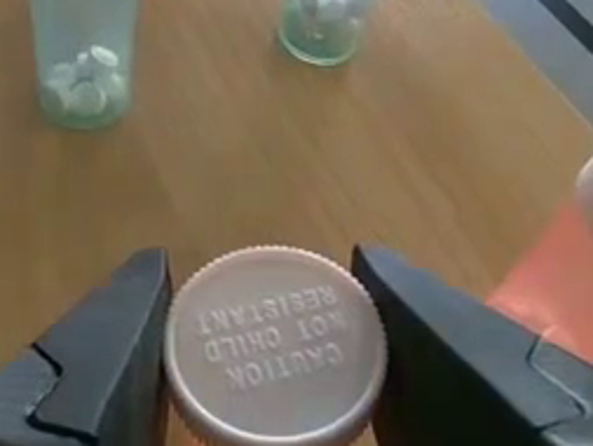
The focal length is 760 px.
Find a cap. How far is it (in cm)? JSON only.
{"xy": [275, 348], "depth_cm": 8.5}
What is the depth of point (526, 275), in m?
0.14
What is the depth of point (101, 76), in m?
0.17
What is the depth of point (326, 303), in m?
0.09
